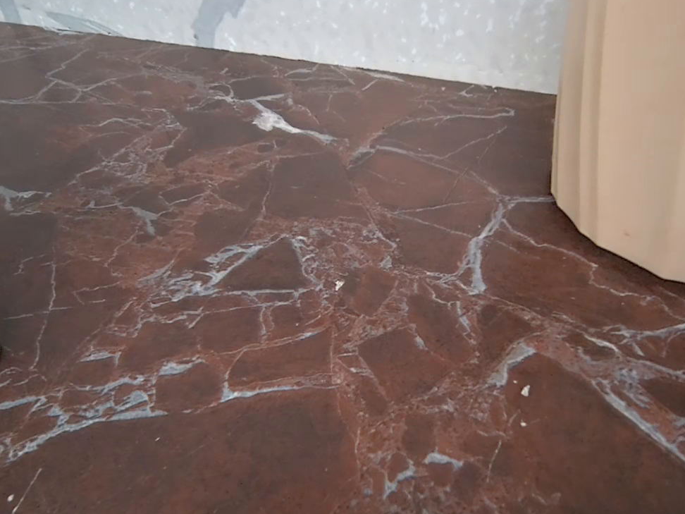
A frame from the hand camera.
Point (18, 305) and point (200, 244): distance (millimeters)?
about 87 mm
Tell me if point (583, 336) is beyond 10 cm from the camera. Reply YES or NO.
YES
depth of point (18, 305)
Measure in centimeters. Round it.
about 25 cm
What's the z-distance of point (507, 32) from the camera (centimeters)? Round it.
about 40 cm
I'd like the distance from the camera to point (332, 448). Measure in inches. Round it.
about 7 in
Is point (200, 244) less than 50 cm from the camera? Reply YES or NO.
YES
